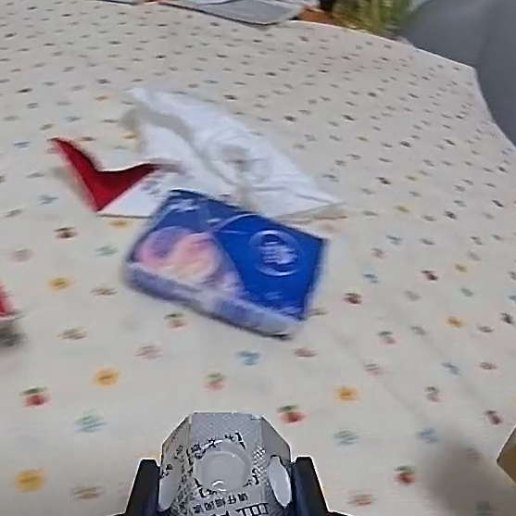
Looking at the tissue box seen at (x=240, y=269), how wide is it in cm? Round it.
7

Depth reading at the tissue box seen at (x=240, y=269) in cm? Round it.
22

